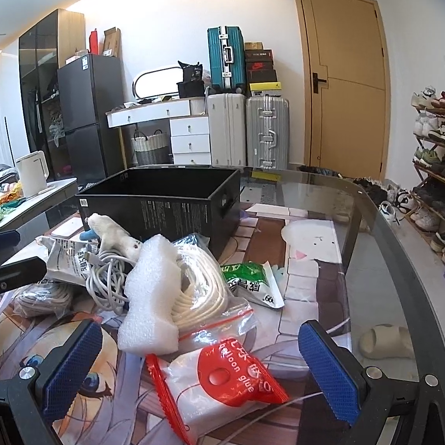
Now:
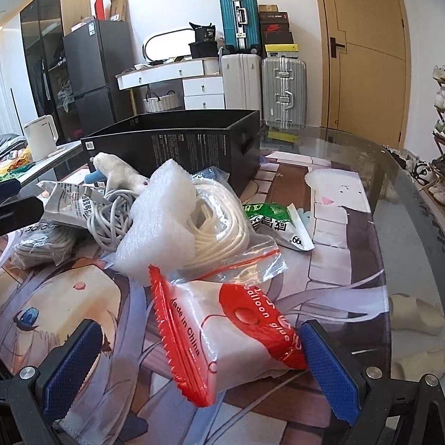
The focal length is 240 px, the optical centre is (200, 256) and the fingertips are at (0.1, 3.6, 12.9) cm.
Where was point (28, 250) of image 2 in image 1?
[31, 303]
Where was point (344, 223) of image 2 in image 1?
[314, 276]
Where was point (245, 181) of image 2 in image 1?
[225, 239]
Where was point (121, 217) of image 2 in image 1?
[114, 276]
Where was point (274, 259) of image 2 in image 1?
[249, 317]
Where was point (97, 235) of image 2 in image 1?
[95, 295]
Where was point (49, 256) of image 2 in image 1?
[51, 309]
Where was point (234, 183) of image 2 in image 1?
[214, 246]
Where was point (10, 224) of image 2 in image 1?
[18, 282]
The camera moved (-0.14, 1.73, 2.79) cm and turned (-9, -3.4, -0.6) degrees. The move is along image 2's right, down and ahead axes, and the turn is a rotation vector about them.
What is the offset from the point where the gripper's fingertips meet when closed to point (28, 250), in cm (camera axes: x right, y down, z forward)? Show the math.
In image 1: (31, 303)
Lens distortion: too large to triangulate
Depth ≈ 16.3 cm
Right of the camera ≈ -14.5 cm
Down from the camera ≈ -0.5 cm
Offset = (right, down, depth) - fingertips = (-14.5, -0.5, 16.3) - (0.1, 3.6, 12.9) = (-14.6, -4.1, 3.4) cm
Between the fingers? no
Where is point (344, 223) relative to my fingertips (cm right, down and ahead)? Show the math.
In image 1: (314, 276)
Lens distortion: too large to triangulate
Depth ≈ 18.7 cm
Right of the camera ≈ 12.9 cm
Down from the camera ≈ -2.9 cm
Offset = (right, down, depth) - fingertips = (12.9, -2.9, 18.7) - (0.1, 3.6, 12.9) = (12.8, -6.5, 5.8) cm
Between the fingers? no
